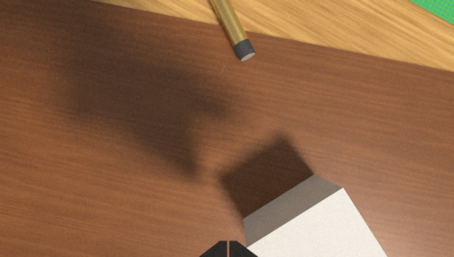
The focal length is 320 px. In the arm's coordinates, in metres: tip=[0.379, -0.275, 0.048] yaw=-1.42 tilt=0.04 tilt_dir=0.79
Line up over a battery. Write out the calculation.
Battery: pixel (233, 29)
Where the gripper would land: (230, 220)
Error right in the picture ≈ 0.003 m
Error up in the picture ≈ 0.115 m
Picture right, in the arm's axes = (cos(yaw), sin(yaw)) = (cos(-1.42), sin(-1.42)) = (0.150, -0.989)
Picture up, in the arm's axes = (-sin(yaw), cos(yaw)) = (0.989, 0.150)
Move = error right × picture right + error up × picture up = 0.003 × (0.150, -0.989) + 0.115 × (0.989, 0.150) = (0.114, 0.014) m
Target = tip + move = (0.379, -0.275) + (0.114, 0.014) = (0.493, -0.261) m
Distance to move = √(0.114² + 0.014²) = 0.115 m
Lined up to begin with (within 0.02 m)? 0.115 ≥ 0.02, so no
